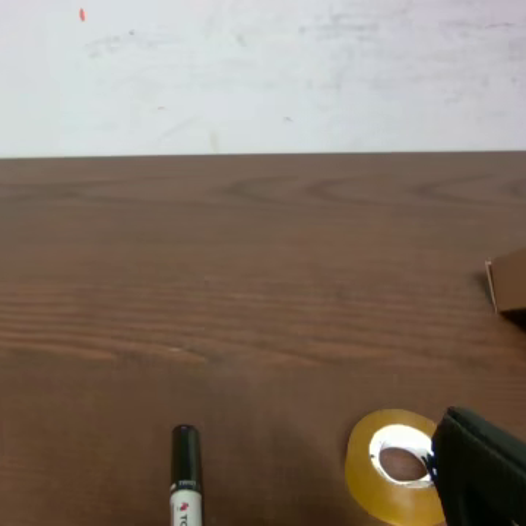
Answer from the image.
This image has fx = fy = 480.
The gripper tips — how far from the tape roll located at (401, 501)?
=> approx 17.0 cm
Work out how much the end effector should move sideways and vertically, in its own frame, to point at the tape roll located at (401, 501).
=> right 9.0 cm / down 12.2 cm
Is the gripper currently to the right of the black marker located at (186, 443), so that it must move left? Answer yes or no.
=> yes
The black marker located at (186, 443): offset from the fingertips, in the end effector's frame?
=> left 1.1 cm / down 12.6 cm / forward 11.5 cm
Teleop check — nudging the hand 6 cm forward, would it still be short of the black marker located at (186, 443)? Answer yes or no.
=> yes
